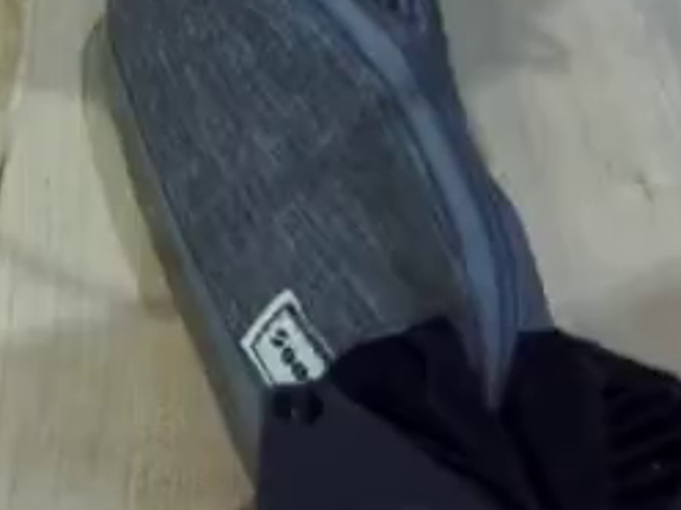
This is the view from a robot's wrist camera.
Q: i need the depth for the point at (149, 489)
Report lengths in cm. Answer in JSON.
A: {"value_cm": 25.0}
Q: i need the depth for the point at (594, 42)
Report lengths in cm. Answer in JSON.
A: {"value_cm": 38.6}
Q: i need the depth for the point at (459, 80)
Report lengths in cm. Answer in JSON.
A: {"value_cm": 36.0}
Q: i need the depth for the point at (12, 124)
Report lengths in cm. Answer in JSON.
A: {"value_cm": 30.8}
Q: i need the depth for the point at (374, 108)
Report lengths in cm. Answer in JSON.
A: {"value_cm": 20.7}
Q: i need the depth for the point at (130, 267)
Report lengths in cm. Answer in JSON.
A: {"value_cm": 28.7}
